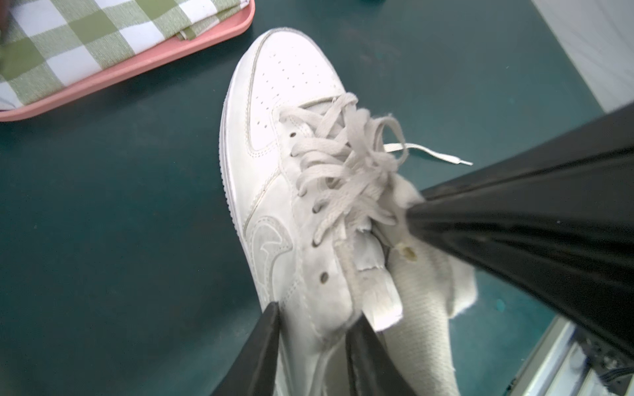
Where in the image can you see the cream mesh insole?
(421, 309)

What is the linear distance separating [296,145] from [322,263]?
0.061 metres

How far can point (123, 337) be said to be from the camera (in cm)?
13.4

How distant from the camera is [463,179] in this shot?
0.279ft

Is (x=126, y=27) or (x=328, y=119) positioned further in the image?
(x=126, y=27)

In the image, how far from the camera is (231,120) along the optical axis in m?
0.141

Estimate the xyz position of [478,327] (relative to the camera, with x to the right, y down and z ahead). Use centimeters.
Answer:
(15.3, 11.8, 20.7)

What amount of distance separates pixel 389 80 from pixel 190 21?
0.192 metres

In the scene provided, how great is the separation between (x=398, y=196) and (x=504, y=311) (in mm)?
227

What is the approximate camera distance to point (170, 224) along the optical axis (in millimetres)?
154

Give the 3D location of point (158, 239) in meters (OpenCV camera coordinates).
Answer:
(-0.106, 0.029, 0.150)

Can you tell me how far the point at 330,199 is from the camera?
0.093m

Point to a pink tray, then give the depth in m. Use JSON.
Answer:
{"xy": [137, 65], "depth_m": 0.159}

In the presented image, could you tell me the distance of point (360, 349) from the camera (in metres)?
0.071

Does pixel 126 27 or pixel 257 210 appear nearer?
pixel 257 210

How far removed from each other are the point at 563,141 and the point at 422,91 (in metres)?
0.216

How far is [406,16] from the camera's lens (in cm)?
27.6

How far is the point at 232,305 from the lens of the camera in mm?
154

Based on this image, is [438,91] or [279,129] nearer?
[279,129]
